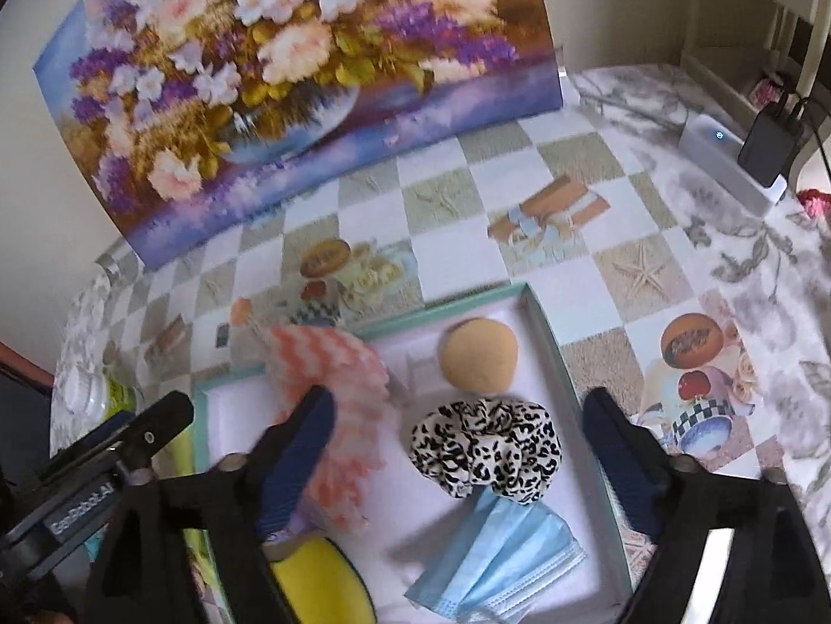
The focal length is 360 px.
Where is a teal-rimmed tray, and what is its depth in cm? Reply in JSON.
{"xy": [544, 340], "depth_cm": 22.2}
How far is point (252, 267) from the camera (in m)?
0.33
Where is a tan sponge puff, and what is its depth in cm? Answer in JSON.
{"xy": [477, 355], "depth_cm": 22.0}
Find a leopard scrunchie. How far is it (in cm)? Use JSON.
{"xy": [486, 445], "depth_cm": 17.4}
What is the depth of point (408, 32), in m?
0.26
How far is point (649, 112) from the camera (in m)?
0.31
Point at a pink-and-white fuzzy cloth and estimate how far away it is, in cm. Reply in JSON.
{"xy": [358, 412], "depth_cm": 19.0}
